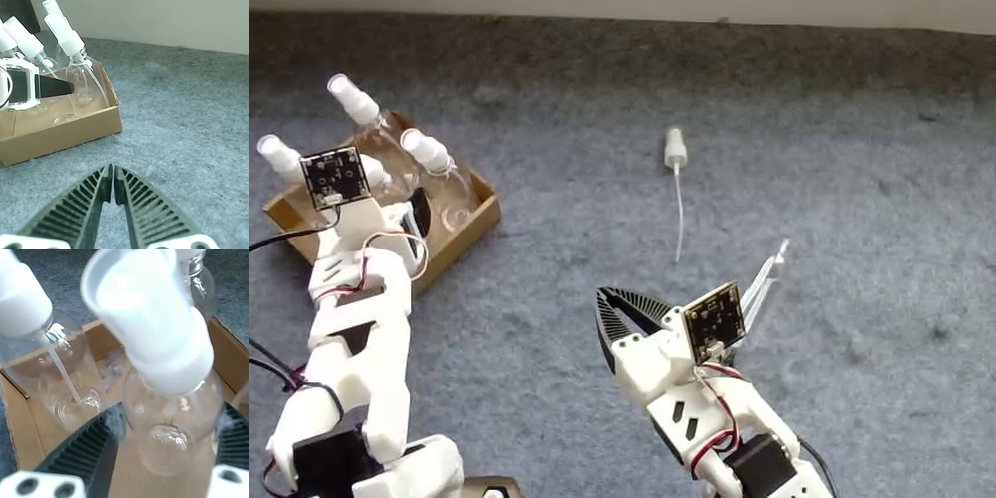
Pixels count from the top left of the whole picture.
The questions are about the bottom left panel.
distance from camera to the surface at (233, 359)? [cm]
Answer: 17.4 cm.
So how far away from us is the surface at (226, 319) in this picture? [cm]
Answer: 23.2 cm.
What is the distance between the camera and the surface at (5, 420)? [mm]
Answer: 197 mm.
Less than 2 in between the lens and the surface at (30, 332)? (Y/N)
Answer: N.
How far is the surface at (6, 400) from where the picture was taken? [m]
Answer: 0.160 m.
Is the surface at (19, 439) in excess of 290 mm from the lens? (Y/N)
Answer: N.
